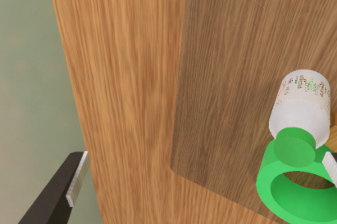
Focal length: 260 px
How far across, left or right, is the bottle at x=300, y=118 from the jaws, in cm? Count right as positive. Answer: 8.4
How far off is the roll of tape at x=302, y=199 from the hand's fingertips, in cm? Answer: 28.3
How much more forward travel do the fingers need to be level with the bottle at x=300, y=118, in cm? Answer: 8.6
